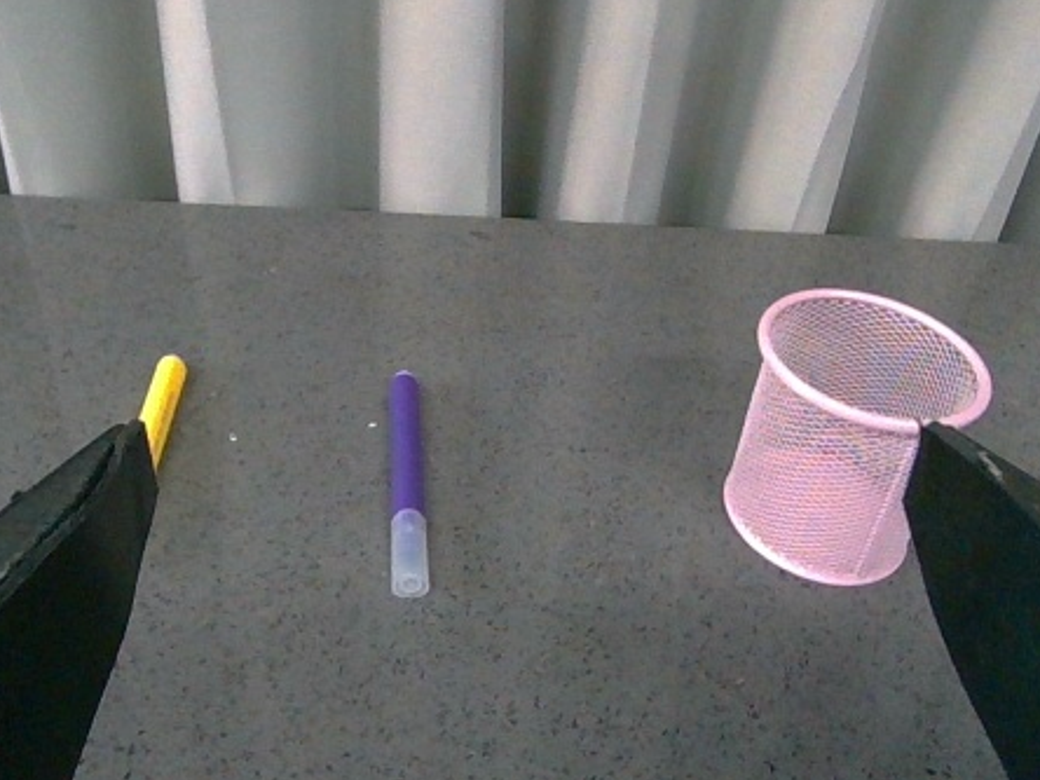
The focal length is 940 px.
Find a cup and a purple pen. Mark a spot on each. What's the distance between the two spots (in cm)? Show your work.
Cup: pixel (856, 434), depth ~ 35.1 cm
Purple pen: pixel (406, 483), depth ~ 43.0 cm
Difference in the image plane ~ 17.6 cm
Depth difference = 43.0 - 35.1 = 7.9 cm
Distance = sqrt(difference in the image plane**2 + depth difference**2) = sqrt(17.6**2 + 7.9**2) = 19.3 cm
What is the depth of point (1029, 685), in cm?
8.2
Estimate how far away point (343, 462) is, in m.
0.45
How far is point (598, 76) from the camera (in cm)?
61.5
